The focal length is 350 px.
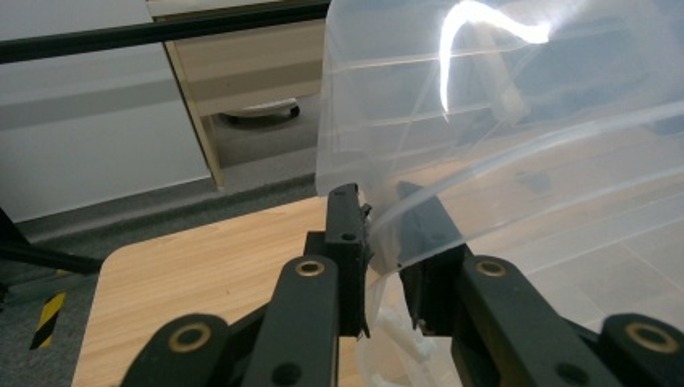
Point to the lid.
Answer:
(499, 145)

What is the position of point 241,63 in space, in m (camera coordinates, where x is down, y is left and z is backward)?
(-0.454, 0.353, -1.229)

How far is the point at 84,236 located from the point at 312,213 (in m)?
1.240

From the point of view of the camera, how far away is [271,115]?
1.921m

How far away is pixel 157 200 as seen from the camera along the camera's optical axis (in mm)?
1375

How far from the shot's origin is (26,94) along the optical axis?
1.044 meters

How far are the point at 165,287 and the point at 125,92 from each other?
101.4cm

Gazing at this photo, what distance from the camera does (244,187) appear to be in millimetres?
1446

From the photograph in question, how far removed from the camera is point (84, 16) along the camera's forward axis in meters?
0.960

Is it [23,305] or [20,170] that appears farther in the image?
[20,170]

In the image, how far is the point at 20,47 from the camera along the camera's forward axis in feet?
2.440

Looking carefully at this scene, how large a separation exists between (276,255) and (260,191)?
3.485ft

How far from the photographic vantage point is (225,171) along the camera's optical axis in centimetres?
154.0

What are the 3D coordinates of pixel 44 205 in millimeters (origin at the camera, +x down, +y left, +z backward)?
(49, 1071, -1250)

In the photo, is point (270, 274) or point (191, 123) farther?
point (191, 123)

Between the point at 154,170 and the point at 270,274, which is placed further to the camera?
the point at 154,170

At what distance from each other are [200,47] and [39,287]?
929mm

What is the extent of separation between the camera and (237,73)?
4.085 feet
